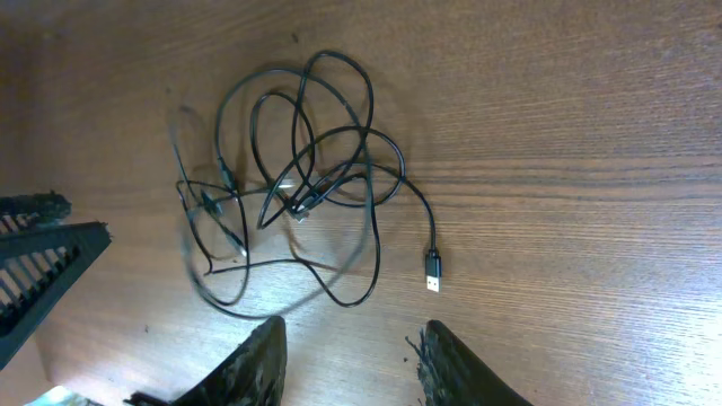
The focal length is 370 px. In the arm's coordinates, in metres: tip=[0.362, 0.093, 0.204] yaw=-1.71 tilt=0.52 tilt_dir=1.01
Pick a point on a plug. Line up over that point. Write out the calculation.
Plug: pixel (432, 255)
Spot straight below the gripper: (487, 193)
Offset right in the picture ≈ -0.040 m
Offset up in the picture ≈ -0.056 m
Picture right, in the arm's axes = (cos(yaw), sin(yaw)) = (cos(-1.71), sin(-1.71)) = (-0.139, -0.990)
Picture up, in the arm's axes = (-sin(yaw), cos(yaw)) = (0.990, -0.139)
Move = offset right × picture right + offset up × picture up = -0.040 × (-0.139, -0.990) + (-0.056) × (0.990, -0.139) = (-0.050, 0.047) m
Goal = tip + move = (0.362, 0.093) + (-0.050, 0.047) = (0.312, 0.140) m
Length of the move = √((-0.050)² + 0.047²) = 0.069 m
Lined up already (within 0.02 m)? 0.069 ≥ 0.02, so no
